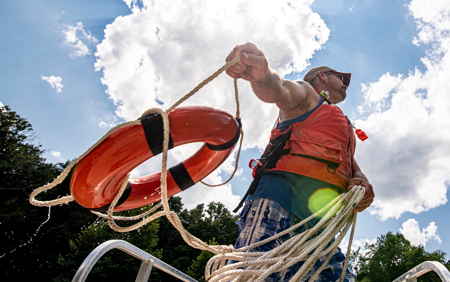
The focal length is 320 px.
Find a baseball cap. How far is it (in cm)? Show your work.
Pixel: (325, 70)
Endpoints: (306, 73), (350, 76)
Size in the image = sqrt((350 - 306)^2 + (76 - 73)^2) = 44 px
Real size: about 24.1 cm
Depth = focal length * real size / size in the image = 320 * 24.1 / 44 = 175.3 cm
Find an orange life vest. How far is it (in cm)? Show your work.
Pixel: (315, 147)
Endpoints: (250, 162), (354, 140)
Size in the image = sqrt((354 - 250)^2 + (162 - 140)^2) = 106 px
Real size: about 41.9 cm
Depth = focal length * real size / size in the image = 320 * 41.9 / 106 = 126.5 cm
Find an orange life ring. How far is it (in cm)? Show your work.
Pixel: (147, 145)
Endpoints: (71, 191), (239, 122)
Size in the image = sqrt((239 - 71)^2 + (191 - 122)^2) = 182 px
Real size: about 59.2 cm
Depth = focal length * real size / size in the image = 320 * 59.2 / 182 = 104.1 cm
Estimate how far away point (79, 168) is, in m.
0.993
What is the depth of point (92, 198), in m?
1.045
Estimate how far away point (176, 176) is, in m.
1.273
